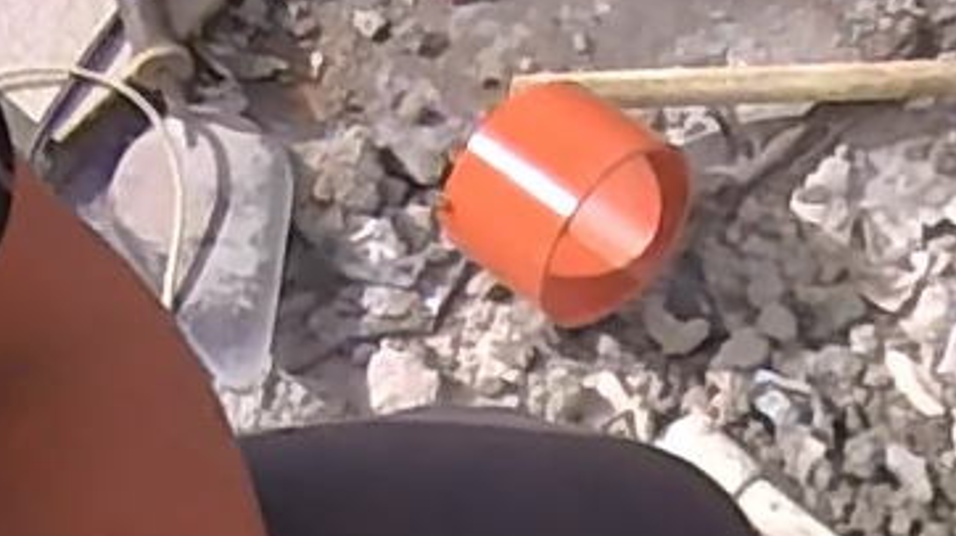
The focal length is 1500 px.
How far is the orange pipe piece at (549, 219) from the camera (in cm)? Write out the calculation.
Edges: (475, 129), (662, 269)
True size ≈ 11.9 cm
Size in the image = sqrt((662 - 475)^2 + (269 - 129)^2) = 234 px
Distance from the camera = focal length * true size / size in the image = 1500 * 11.9 / 234 = 76.3 cm
